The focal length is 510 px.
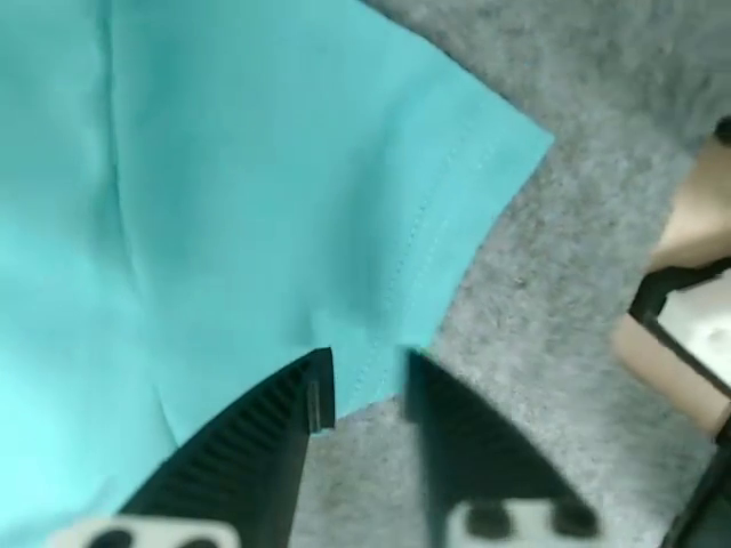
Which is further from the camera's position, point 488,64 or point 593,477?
point 593,477

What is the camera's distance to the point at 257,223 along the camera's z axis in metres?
0.125

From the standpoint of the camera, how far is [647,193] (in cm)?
13.5

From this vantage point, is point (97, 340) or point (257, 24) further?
point (97, 340)

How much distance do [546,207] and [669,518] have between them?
0.140 m

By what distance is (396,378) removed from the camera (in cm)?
14.7

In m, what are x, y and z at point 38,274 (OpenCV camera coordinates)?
(-0.079, 0.000, 0.126)

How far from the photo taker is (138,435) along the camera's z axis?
0.146m

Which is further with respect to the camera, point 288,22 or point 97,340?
point 97,340

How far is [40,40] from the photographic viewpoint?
106 millimetres

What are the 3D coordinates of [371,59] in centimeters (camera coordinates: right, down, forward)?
(0.2, -4.6, 11.2)

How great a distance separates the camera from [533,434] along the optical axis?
17.3cm

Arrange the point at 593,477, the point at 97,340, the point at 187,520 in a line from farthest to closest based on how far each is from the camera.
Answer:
1. the point at 593,477
2. the point at 97,340
3. the point at 187,520

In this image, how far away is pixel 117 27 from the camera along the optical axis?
0.107 metres

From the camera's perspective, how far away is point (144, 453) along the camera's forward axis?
148mm

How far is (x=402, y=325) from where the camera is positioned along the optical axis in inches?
5.50

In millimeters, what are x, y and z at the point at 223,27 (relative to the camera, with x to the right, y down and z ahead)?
(-29, -51, 108)

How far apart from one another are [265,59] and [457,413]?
3.33 inches

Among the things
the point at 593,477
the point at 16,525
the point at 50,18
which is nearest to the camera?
the point at 50,18

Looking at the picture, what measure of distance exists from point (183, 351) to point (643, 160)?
0.129 m

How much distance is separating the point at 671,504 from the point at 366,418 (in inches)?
4.73

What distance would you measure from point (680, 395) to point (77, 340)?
0.183 metres
